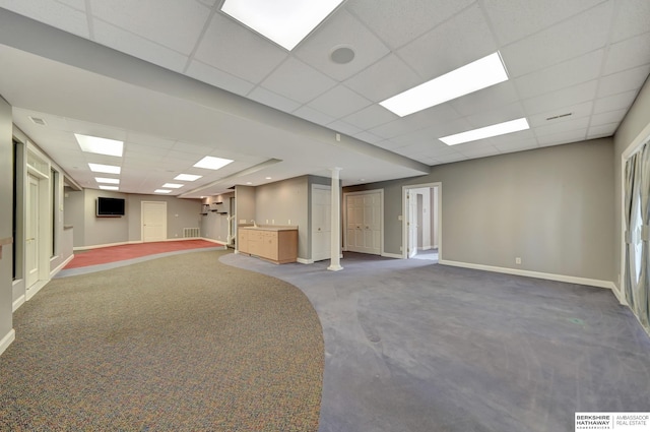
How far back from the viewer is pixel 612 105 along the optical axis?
9.68 ft

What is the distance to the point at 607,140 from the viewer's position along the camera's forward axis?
4086 millimetres

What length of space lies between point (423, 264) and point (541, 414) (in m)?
4.82

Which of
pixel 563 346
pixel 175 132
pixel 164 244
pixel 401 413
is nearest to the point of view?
pixel 401 413

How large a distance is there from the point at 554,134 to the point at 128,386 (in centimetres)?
623

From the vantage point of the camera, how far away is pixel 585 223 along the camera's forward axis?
4.29 meters

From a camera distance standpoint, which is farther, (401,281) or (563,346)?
(401,281)

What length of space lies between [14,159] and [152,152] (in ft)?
5.68

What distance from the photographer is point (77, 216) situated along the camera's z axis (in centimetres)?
924

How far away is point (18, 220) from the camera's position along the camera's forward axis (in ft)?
10.0

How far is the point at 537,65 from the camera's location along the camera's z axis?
222cm

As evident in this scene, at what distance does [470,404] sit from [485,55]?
106 inches

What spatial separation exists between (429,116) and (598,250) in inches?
155

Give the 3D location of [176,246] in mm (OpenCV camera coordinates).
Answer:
(-6273, 1285, 10188)

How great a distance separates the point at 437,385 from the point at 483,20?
2.65 meters

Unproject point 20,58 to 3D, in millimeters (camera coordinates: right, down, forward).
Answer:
(-2242, -1160, 1781)

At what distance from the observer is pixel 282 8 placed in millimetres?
1641

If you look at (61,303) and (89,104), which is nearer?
(89,104)

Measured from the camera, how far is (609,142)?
4066 millimetres

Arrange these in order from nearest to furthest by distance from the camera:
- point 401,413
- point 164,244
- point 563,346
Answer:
1. point 401,413
2. point 563,346
3. point 164,244

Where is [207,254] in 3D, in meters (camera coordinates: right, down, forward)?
(-3.95, 1.30, 8.14)

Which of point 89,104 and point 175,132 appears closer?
point 89,104

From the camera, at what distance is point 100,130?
3.51 m
